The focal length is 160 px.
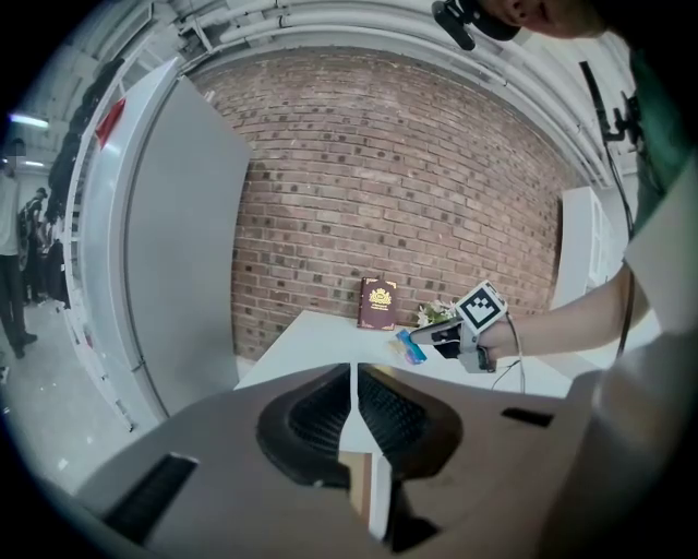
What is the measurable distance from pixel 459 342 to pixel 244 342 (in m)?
1.029

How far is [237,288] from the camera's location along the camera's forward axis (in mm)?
780

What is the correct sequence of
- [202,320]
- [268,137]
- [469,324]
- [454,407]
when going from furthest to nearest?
1. [268,137]
2. [202,320]
3. [469,324]
4. [454,407]

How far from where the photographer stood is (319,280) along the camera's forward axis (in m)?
0.778

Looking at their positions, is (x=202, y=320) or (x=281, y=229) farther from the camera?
(x=281, y=229)

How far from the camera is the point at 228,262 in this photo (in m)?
0.664

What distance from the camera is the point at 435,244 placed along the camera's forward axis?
755 mm

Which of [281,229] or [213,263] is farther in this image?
[281,229]

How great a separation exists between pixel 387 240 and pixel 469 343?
0.592 meters

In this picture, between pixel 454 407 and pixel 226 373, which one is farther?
pixel 226 373

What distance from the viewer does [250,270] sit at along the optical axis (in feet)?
2.514

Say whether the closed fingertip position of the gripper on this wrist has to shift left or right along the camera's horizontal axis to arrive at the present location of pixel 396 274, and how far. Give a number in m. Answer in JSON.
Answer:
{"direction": "right", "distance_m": 0.212}

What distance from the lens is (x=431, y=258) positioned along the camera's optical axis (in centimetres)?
76.6

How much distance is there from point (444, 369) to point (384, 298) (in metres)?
0.370

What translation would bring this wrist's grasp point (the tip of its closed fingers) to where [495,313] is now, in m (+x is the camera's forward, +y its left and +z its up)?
(0.105, -0.229, -0.002)

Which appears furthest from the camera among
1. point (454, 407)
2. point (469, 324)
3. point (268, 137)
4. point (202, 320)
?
point (268, 137)

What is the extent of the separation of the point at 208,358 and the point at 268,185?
86.9cm

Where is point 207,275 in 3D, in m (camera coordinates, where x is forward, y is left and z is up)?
(0.538, 0.576, 0.019)

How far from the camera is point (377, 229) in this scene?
74.2cm

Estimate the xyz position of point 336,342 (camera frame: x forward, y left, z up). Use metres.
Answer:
(0.569, 0.052, -0.224)

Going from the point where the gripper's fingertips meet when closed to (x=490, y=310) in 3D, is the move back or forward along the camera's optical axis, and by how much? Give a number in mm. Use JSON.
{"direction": "forward", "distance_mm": 111}

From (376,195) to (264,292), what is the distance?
73.0 cm

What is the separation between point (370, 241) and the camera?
0.751 metres

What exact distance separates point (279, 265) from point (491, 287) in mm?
800

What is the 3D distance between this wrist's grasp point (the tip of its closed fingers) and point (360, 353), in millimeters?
463

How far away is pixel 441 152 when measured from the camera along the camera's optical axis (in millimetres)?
673

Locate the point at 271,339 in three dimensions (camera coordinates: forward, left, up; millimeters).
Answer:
(826, 441, -324)
